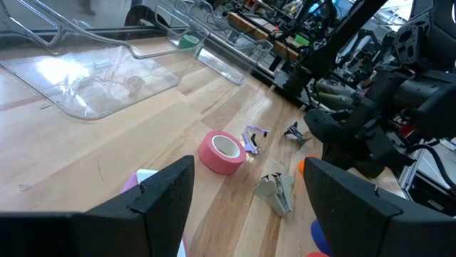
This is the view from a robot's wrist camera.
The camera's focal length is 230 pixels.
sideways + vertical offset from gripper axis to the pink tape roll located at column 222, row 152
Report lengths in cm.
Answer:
Go 2.1 centimetres left and 8.4 centimetres down.
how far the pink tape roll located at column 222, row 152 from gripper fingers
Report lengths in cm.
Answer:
It measures 21.8 centimetres.
